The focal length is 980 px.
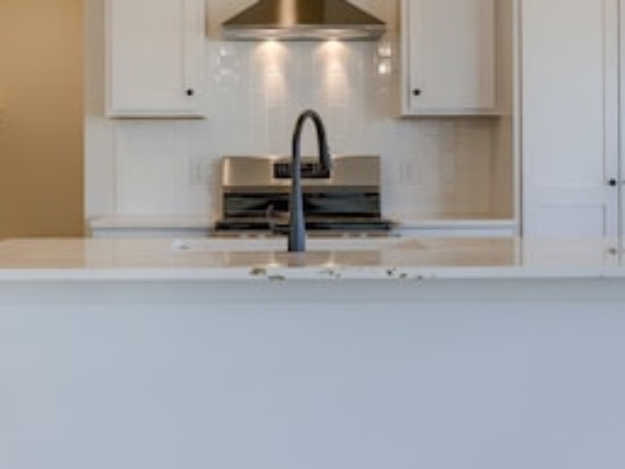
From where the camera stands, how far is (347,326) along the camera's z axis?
8.32 feet

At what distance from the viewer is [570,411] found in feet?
8.42

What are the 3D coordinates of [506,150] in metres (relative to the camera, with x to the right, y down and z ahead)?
(0.86, -0.38, 4.37)

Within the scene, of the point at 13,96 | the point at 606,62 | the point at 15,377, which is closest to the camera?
the point at 15,377

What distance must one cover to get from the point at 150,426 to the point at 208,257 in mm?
453

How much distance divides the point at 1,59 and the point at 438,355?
581 cm

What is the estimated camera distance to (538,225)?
13.8ft

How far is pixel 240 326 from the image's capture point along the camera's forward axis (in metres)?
2.53

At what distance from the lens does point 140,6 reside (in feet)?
14.5

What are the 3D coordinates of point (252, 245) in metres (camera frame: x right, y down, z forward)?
(-0.19, 0.03, 3.09)

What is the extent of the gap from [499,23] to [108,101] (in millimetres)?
1810

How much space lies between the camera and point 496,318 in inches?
100

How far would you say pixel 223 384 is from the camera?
253 centimetres

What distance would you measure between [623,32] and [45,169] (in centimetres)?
476

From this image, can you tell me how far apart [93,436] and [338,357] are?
0.65m

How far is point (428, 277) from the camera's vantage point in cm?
229

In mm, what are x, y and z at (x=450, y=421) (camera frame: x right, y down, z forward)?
(352, 475, 2554)

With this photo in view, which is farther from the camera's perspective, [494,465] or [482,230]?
[482,230]

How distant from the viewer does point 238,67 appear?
4.74m

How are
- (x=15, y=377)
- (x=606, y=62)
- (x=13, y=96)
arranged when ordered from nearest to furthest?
(x=15, y=377), (x=606, y=62), (x=13, y=96)

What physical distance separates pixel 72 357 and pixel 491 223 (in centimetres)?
223

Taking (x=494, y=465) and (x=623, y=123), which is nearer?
(x=494, y=465)

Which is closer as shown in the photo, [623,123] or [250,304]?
[250,304]
